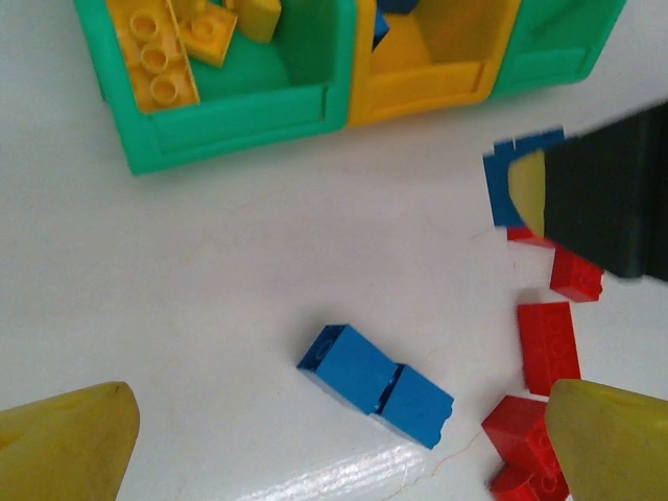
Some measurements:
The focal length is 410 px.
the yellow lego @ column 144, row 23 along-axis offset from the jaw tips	6.5 inches
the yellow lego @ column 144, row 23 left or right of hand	Left
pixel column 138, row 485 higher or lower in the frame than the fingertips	Lower
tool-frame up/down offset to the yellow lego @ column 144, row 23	3.4 inches up
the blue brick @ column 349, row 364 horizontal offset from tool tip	0.2 inches to the right
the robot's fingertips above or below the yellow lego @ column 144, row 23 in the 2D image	Below
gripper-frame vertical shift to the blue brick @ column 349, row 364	3.0 inches down
